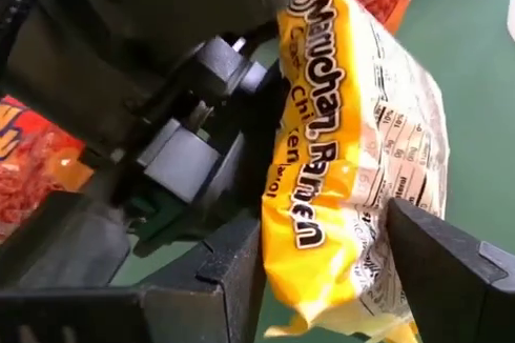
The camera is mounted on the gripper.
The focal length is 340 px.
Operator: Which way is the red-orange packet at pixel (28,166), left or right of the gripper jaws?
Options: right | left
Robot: left
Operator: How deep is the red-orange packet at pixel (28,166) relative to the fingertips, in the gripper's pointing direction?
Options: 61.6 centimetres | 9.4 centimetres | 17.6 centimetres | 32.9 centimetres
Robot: 9.4 centimetres
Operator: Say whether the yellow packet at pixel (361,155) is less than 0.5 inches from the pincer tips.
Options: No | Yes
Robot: No
